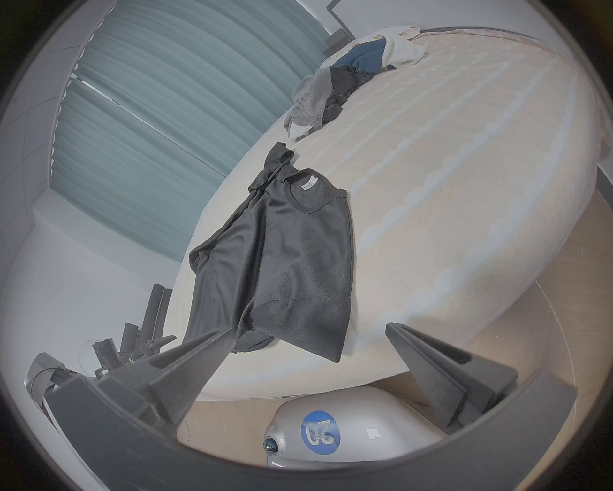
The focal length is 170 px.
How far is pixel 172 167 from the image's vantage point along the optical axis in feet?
4.314

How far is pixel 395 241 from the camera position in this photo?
0.448 ft

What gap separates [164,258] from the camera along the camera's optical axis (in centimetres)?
205.6

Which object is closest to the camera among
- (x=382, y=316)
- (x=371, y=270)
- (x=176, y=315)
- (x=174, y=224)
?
(x=382, y=316)

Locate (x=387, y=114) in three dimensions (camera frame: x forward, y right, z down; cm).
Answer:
(22.3, 14.2, -22.7)

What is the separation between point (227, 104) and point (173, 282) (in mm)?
2370

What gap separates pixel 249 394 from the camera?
0.601ft

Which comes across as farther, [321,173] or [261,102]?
[261,102]

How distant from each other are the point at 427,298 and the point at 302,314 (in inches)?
4.24

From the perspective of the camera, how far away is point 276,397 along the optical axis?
0.161 meters

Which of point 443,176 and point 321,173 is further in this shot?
point 321,173

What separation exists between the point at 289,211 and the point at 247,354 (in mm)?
227

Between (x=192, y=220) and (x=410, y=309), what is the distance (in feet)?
7.510

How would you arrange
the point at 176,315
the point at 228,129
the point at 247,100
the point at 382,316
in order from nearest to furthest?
1. the point at 382,316
2. the point at 176,315
3. the point at 247,100
4. the point at 228,129

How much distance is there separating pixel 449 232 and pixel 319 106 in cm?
41.1

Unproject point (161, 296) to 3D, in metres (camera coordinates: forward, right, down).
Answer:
(1.753, -1.974, 0.696)

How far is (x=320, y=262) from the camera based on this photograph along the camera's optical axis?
7.05 inches

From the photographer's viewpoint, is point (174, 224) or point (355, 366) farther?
point (174, 224)

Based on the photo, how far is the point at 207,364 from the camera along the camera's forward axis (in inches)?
2.38

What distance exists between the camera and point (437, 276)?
4.05 inches

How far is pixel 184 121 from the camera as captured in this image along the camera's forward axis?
1064 mm

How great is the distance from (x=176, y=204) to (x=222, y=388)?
2078 mm

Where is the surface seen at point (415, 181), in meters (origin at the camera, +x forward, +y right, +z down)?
(0.145, 0.113, -0.066)
